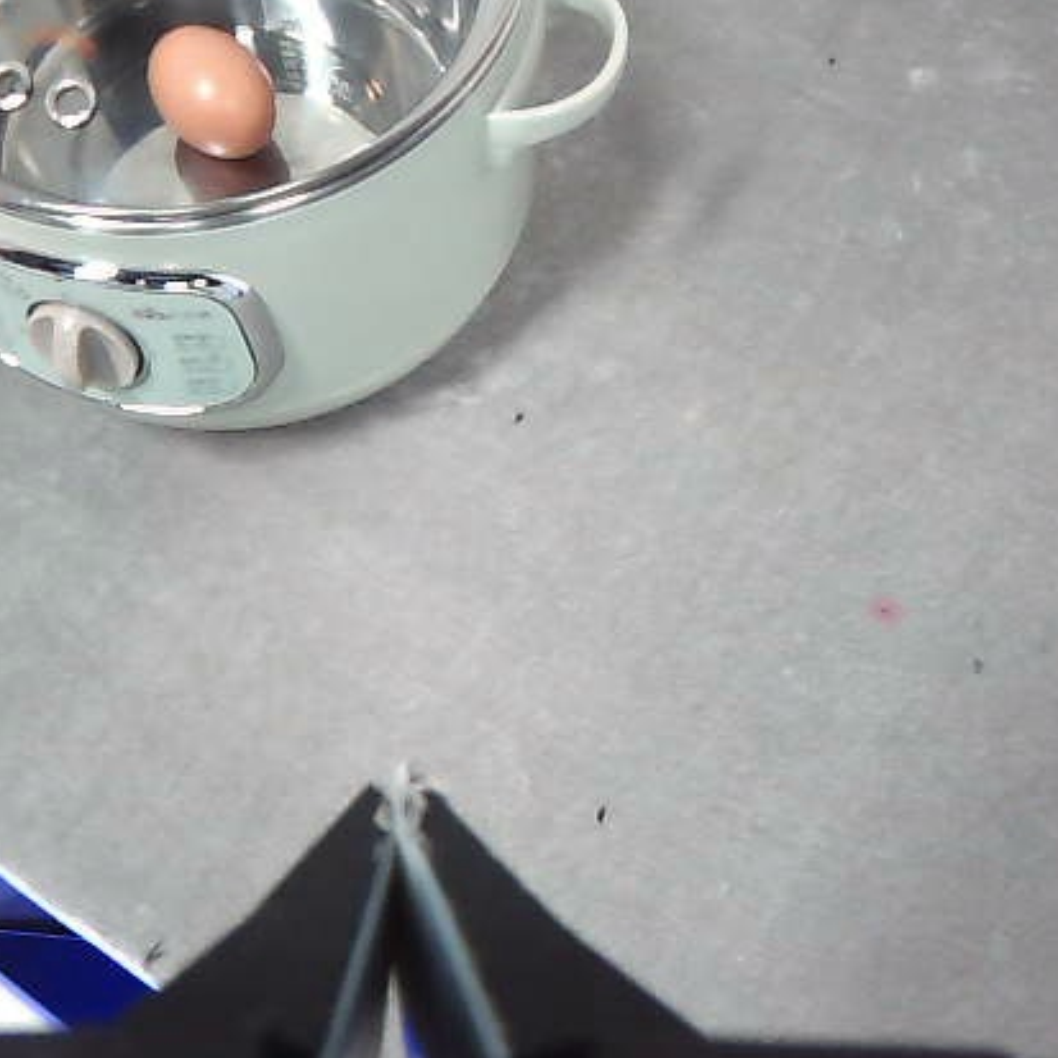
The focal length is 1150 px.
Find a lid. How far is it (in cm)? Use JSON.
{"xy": [6, 85], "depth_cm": 44.8}
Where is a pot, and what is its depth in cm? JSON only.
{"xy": [180, 285], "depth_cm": 36.6}
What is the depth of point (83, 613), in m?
0.446
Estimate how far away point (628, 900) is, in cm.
39.5
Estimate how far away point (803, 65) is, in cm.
53.4
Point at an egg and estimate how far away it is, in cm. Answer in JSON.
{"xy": [211, 80], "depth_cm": 42.4}
